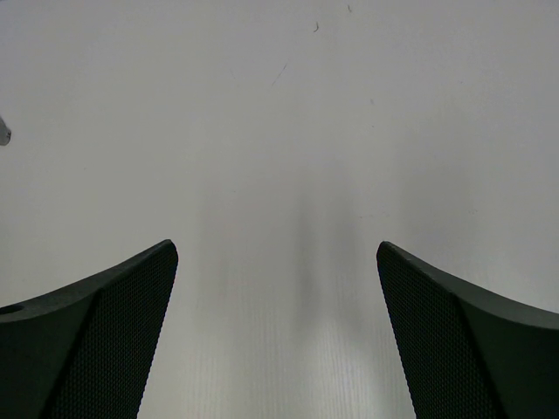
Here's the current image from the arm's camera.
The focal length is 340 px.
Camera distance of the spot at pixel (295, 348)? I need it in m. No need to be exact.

Looks like 0.30m.

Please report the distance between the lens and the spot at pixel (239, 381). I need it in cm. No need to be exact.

Approximately 31cm.

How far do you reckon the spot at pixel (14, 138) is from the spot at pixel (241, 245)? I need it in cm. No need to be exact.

They're about 39cm apart.

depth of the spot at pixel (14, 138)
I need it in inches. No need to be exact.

The camera is 19in from the spot at pixel (14, 138).

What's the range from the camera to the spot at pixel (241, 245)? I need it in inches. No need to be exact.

Around 14in.

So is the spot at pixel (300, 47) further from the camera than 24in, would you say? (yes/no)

no

